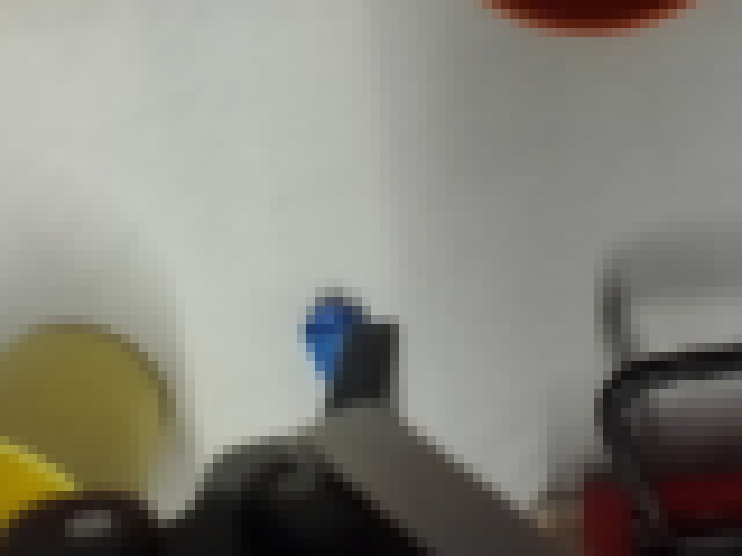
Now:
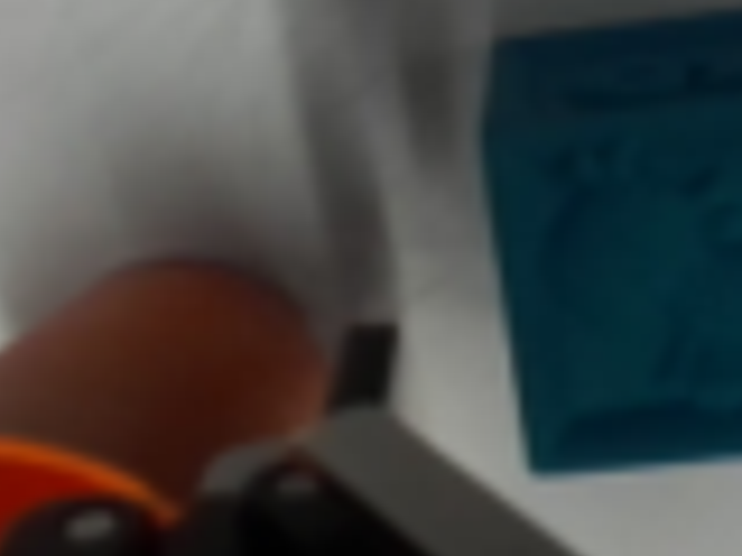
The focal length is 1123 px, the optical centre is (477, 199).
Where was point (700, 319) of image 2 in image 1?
out of view
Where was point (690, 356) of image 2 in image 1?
out of view
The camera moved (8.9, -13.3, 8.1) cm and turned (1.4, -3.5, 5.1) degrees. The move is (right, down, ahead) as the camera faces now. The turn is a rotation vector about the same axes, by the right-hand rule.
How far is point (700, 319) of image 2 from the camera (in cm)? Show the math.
Same point in image 1: out of view, so can't triangulate
Estimated depth ≈ 15.5 cm
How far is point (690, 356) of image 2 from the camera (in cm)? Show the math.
Same point in image 1: out of view, so can't triangulate
Estimated depth ≈ 15.6 cm
